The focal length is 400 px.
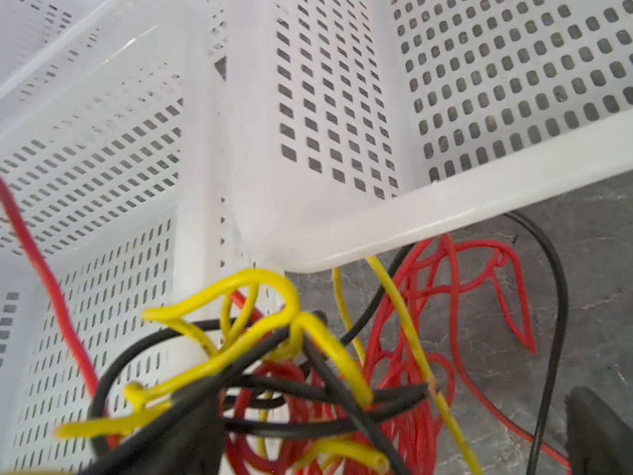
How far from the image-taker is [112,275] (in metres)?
0.370

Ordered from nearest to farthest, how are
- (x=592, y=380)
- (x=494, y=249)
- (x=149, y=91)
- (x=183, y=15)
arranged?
(x=592, y=380) < (x=494, y=249) < (x=183, y=15) < (x=149, y=91)

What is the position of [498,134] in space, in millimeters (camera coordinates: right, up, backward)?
(98, 52, -197)

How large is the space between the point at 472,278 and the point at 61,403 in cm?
31.9

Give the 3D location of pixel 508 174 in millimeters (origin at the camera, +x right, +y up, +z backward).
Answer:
(49, 15, -95)

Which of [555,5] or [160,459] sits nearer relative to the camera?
[160,459]

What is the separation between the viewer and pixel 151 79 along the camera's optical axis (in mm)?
262

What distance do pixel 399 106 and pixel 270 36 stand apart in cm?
9.2

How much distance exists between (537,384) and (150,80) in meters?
0.266

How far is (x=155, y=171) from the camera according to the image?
0.326 metres

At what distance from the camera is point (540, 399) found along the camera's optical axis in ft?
0.545

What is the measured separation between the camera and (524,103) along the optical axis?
0.193m

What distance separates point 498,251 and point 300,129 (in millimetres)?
111

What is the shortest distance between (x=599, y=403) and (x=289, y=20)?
196mm

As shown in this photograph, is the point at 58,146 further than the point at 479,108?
Yes

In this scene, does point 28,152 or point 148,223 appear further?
point 148,223

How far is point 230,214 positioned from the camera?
17.4 cm

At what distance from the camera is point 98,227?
38.0cm

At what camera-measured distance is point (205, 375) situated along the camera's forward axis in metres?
0.099

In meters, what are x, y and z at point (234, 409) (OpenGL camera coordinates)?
(-0.018, -0.037, -0.106)

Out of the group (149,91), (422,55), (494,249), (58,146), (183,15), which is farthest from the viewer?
(58,146)

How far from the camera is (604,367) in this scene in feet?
0.504

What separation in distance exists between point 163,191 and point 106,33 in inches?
4.41
